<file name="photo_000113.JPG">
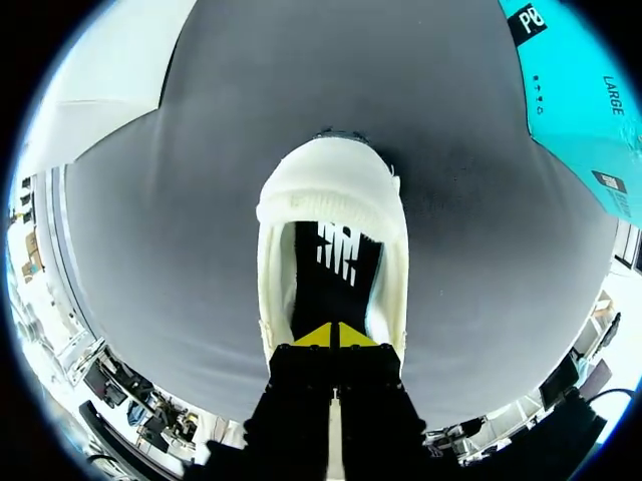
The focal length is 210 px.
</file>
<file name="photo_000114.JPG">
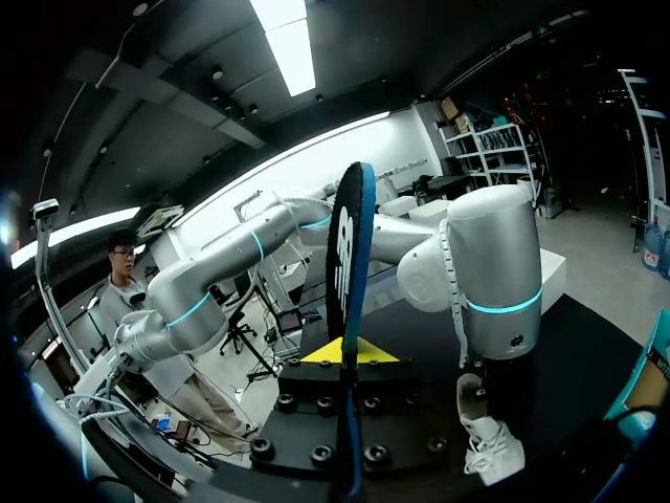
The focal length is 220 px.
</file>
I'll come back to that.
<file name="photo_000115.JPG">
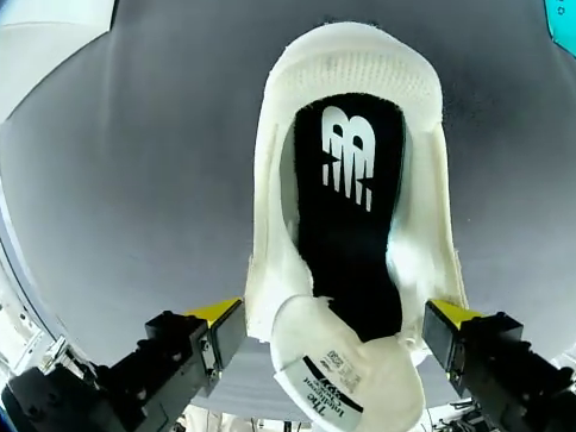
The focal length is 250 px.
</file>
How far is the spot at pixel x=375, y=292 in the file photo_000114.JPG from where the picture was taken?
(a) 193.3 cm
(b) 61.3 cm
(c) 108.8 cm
(c) 108.8 cm
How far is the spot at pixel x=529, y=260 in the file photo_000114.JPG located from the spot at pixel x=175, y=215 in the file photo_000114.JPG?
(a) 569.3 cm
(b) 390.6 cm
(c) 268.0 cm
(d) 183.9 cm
(a) 569.3 cm
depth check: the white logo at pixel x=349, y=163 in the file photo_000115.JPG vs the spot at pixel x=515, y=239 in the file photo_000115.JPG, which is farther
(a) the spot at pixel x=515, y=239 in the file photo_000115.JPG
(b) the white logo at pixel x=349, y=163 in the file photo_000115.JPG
(a) the spot at pixel x=515, y=239 in the file photo_000115.JPG
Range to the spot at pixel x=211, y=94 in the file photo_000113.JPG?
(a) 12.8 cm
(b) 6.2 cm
(a) 12.8 cm
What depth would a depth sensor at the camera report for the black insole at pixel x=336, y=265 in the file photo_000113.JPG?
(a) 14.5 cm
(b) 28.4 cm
(a) 14.5 cm
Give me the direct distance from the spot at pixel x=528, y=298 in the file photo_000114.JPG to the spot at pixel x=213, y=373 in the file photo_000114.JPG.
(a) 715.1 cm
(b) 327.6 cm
(b) 327.6 cm
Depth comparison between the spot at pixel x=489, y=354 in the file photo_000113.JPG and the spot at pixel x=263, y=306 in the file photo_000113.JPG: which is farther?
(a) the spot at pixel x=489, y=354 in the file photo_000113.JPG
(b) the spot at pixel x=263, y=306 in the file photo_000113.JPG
(a) the spot at pixel x=489, y=354 in the file photo_000113.JPG
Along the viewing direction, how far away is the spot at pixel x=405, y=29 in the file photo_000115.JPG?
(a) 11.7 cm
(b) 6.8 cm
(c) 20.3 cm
(a) 11.7 cm
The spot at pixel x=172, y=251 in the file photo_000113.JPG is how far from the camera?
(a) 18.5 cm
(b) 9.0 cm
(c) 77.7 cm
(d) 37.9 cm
(a) 18.5 cm
